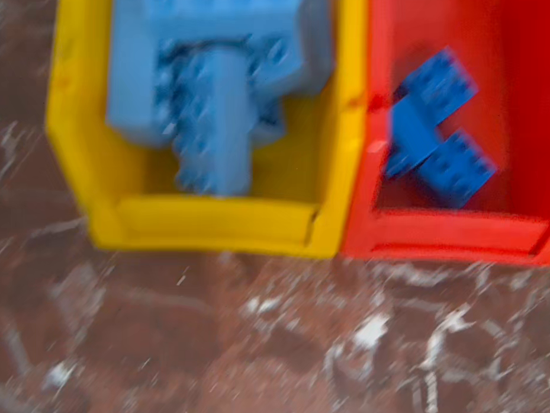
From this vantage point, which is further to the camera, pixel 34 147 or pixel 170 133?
pixel 34 147

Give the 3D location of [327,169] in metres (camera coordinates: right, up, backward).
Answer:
(0.026, 0.016, -0.191)

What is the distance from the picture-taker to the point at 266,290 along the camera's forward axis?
23.0 centimetres

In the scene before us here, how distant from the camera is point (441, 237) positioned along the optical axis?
0.20 m

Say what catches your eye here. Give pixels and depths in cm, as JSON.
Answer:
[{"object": "red bin", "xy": [450, 238], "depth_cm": 20.0}]

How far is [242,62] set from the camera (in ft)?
0.65

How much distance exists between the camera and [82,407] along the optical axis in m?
0.22

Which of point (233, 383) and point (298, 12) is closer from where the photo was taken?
point (298, 12)

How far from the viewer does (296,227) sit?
0.20m

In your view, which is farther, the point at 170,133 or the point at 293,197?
the point at 293,197

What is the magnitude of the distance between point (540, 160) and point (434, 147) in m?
0.06

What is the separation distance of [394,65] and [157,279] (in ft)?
0.61

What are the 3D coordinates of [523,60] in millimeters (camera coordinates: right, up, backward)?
(151, 82, -236)

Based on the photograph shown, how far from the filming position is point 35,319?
22.6cm

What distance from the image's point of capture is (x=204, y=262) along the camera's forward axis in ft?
0.76

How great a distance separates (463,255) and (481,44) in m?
0.14

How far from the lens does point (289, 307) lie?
22.9 cm

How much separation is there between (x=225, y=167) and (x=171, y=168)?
5.5 cm
